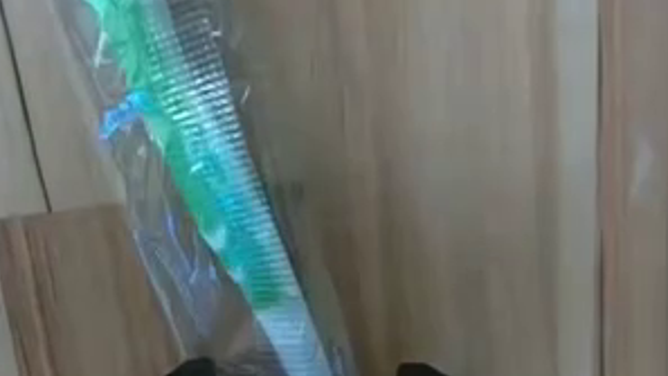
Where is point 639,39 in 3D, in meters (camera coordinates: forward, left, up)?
(0.110, -0.042, 0.020)

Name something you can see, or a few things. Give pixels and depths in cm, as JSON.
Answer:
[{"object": "green toothbrush", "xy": [187, 138], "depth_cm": 9.5}]

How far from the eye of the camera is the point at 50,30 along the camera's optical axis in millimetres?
89

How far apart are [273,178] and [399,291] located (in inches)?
0.98

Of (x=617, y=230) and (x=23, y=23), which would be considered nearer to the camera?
(x=23, y=23)

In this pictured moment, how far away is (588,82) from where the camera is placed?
0.358 ft

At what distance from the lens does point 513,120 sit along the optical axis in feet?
0.351

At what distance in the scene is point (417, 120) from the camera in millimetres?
103

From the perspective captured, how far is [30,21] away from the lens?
8.9 centimetres

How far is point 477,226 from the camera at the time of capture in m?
0.108

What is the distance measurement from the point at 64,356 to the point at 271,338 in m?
0.029

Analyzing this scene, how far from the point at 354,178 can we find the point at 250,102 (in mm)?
18

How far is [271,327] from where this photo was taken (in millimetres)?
101

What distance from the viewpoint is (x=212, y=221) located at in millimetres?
97

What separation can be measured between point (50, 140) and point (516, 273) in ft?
0.224

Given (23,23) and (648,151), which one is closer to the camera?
(23,23)

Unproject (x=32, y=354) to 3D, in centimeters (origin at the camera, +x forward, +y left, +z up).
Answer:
(9.5, 4.2, -2.3)
